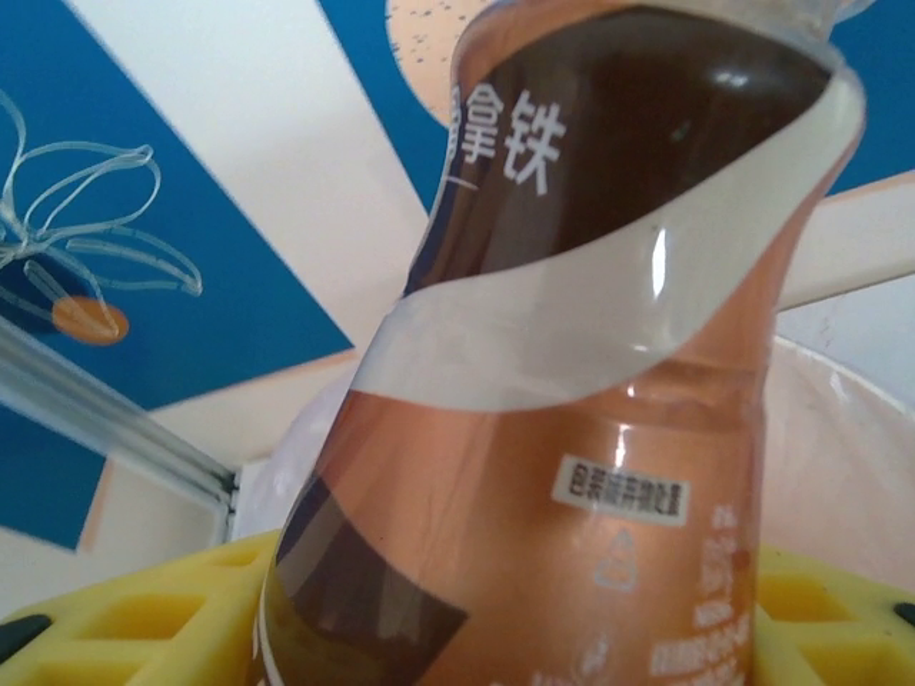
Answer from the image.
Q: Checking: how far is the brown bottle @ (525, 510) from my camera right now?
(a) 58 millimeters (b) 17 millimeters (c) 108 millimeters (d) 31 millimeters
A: (a)
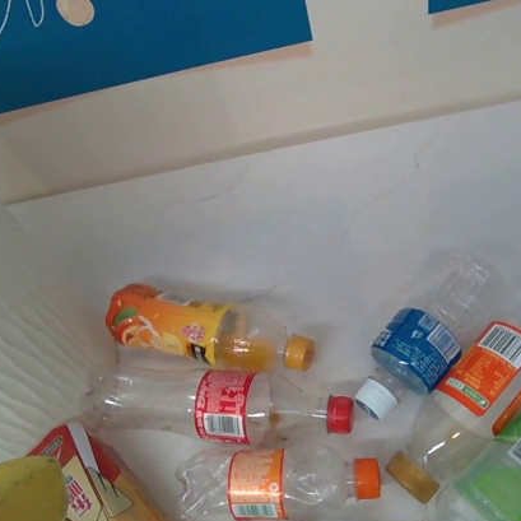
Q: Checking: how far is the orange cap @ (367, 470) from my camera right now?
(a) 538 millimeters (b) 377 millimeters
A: (b)
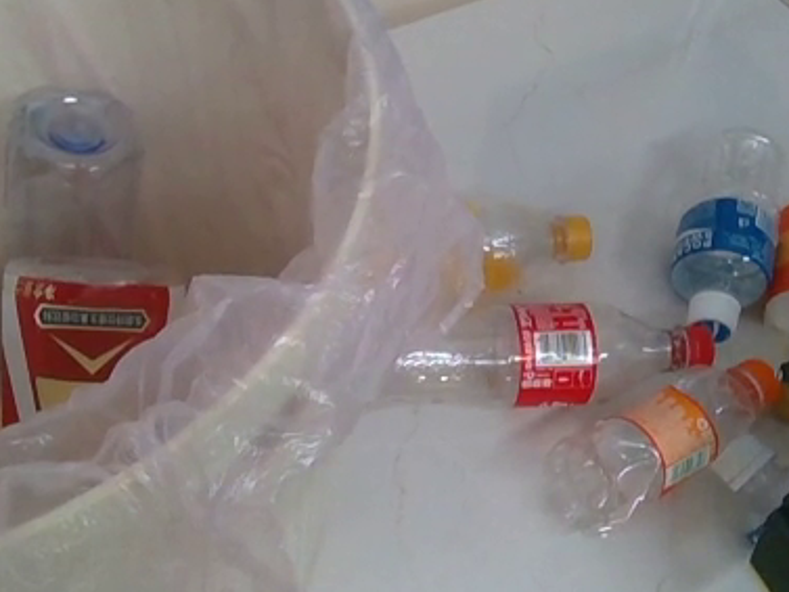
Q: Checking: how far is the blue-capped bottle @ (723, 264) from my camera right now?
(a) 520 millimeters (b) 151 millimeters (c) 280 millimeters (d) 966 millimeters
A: (a)
